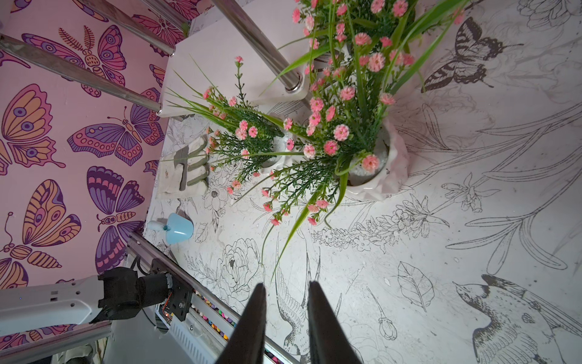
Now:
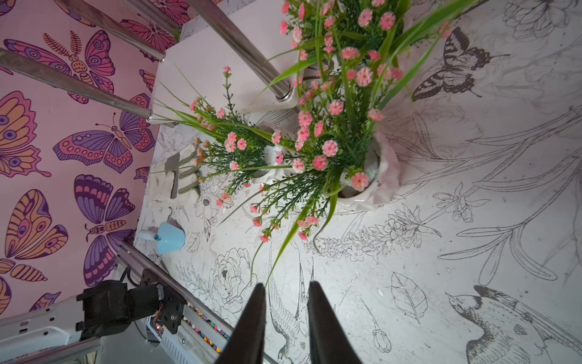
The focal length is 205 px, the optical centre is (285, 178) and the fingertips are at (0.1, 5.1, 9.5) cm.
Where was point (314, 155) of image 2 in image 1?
[325, 141]
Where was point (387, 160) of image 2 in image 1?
[396, 149]
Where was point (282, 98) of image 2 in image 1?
[291, 89]
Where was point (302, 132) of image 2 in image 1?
[314, 117]
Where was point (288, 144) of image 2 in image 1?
[299, 131]
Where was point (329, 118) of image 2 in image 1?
[340, 105]
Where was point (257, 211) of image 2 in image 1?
[268, 196]
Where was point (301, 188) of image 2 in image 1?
[311, 176]
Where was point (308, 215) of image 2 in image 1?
[318, 200]
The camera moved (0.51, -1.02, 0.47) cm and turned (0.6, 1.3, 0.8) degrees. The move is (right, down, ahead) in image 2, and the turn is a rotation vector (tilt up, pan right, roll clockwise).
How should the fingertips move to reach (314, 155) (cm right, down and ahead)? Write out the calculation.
Match in image 1: (325, 141)
Lens distortion: small
Without the rotation = (325, 141) rotated by (-0.6, -1.3, -0.8) degrees = (320, 143)
Parallax in y = 143 − 155 = -12 px
Pixels from centre = 143 − 178 = -35 px
Depth = (focal length × move down − pixels from centre × move ahead) / parallax = (205 × (-1.02) − (-35) × 0.47) / (-12) = (-209.1 − (-16.45)) / (-12) = -192.65 / (-12) = 16.1 cm
Right of the camera = (x − centre x) × depth / focal length = (314 − 285) × 16.1 / 205 = 2.3 cm
Down from the camera = (y − centre y) × depth / focal length = (155 − 178) × 16.1 / 205 = -1.8 cm
Offset = (right, down, depth) − fingertips = (2.3, -1.8, 16.1) − (0.1, 5.1, 9.5) = (2.2, -6.9, 6.6) cm
Would closing now pinch that exact spot? no
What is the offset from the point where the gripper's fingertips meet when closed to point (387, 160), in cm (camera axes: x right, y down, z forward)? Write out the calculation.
Match in image 1: (396, 149)
Lens distortion: small
Without the rotation = (396, 149) rotated by (-0.6, -1.3, -0.8) degrees = (390, 150)
Parallax in y = 150 − 160 = -10 px
Pixels from centre = 150 − 178 = -28 px
Depth = (focal length × move down − pixels from centre × move ahead) / parallax = (205 × (-1.02) − (-28) × 0.47) / (-10) = (-209.1 − (-13.16)) / (-10) = -195.94 / (-10) = 19.6 cm
Right of the camera = (x − centre x) × depth / focal length = (387 − 285) × 19.6 / 205 = 9.8 cm
Down from the camera = (y − centre y) × depth / focal length = (160 − 178) × 19.6 / 205 = -1.7 cm
Offset = (right, down, depth) − fingertips = (9.8, -1.7, 19.6) − (0.1, 5.1, 9.5) = (9.7, -6.8, 10.1) cm
Would closing now pinch that exact spot? no
